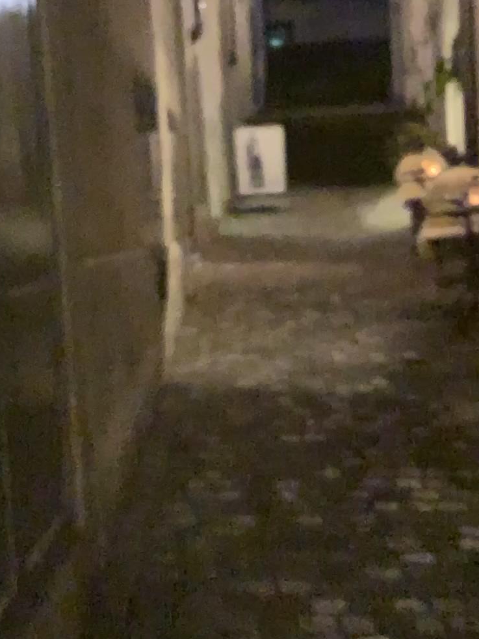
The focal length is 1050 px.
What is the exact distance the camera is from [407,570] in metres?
2.97

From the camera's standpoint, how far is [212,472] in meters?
3.80

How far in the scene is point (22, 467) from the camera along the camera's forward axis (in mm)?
2281

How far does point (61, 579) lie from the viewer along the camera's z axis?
2.66 meters

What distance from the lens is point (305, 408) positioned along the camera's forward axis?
14.9ft

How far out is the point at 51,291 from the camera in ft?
8.80

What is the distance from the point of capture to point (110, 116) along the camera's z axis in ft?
12.5

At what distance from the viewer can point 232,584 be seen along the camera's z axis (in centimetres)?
291

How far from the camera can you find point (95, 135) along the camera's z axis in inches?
139
